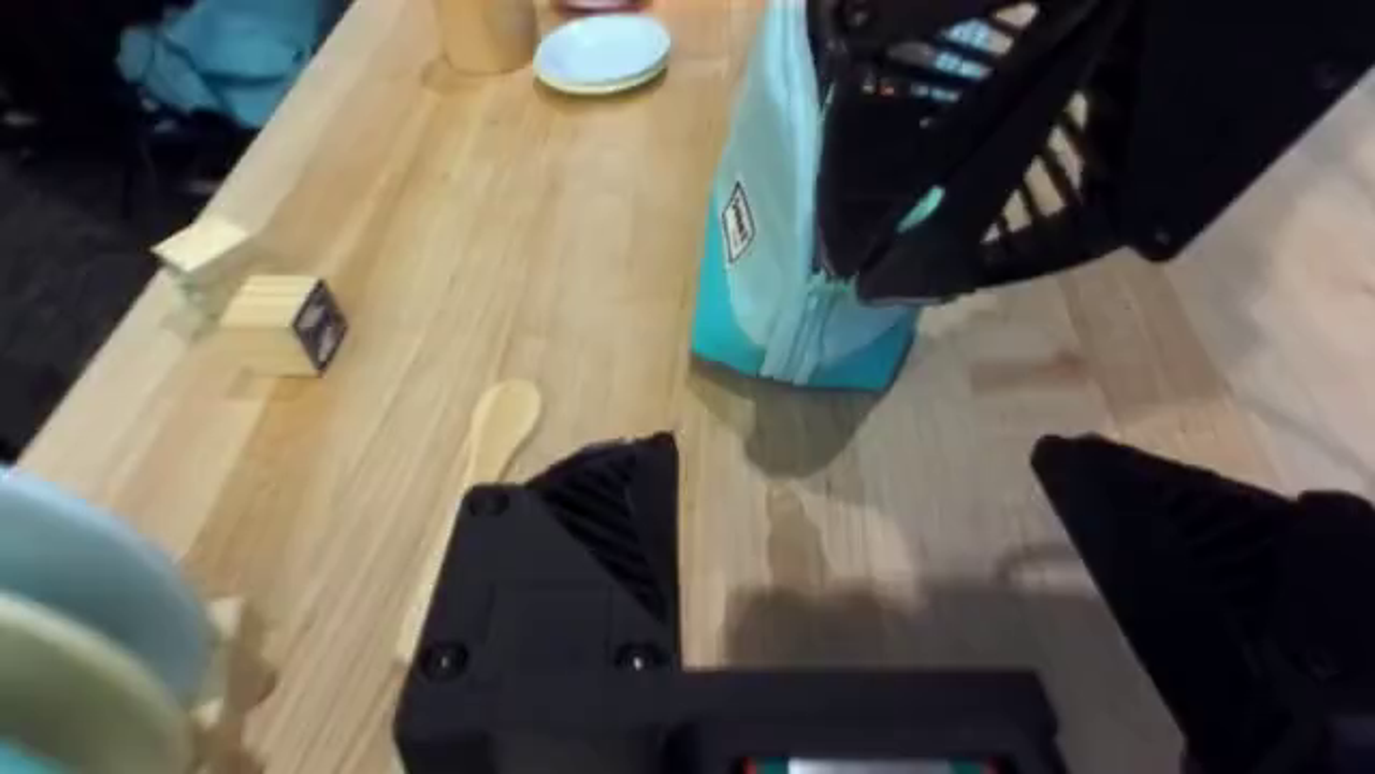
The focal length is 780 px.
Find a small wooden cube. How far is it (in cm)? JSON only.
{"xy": [284, 325], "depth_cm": 29.6}
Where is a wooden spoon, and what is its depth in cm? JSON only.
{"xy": [508, 405], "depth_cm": 29.4}
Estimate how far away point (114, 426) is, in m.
0.306
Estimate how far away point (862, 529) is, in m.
0.255
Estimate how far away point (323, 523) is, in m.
0.270
